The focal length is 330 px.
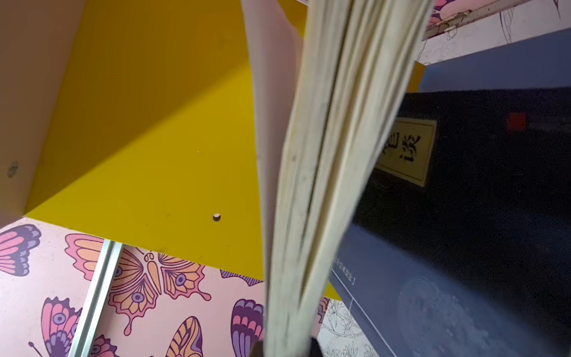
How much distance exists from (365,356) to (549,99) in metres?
0.444

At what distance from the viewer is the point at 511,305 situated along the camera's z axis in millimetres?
112

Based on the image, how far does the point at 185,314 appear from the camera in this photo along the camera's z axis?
0.617m

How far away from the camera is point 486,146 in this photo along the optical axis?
0.414 feet

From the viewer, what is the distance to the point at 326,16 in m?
0.066

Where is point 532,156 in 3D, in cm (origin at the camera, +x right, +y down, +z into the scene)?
(8.0, -0.7, 10.8)

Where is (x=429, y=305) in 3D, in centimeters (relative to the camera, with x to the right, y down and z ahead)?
(6.5, 5.3, 15.0)

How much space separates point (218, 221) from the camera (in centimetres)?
25.3

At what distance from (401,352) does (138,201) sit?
7.48 inches

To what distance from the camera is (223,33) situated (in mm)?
237

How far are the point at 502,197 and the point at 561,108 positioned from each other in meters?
0.032

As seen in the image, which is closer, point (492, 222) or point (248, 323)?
point (492, 222)

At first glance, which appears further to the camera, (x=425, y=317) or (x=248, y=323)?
(x=248, y=323)

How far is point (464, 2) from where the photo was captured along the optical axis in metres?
0.482

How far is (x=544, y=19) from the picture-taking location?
0.351 m

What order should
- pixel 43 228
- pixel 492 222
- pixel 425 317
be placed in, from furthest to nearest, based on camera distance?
pixel 43 228, pixel 425 317, pixel 492 222

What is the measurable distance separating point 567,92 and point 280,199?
9.2 cm

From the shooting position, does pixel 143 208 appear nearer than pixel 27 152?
No

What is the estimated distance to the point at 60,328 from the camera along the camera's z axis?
1.885 ft

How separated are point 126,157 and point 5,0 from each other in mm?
110

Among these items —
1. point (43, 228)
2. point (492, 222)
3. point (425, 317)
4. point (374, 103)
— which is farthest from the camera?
point (43, 228)

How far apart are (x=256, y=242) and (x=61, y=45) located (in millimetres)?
179

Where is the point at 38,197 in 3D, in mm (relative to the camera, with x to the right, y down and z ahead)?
(-167, 12, 223)
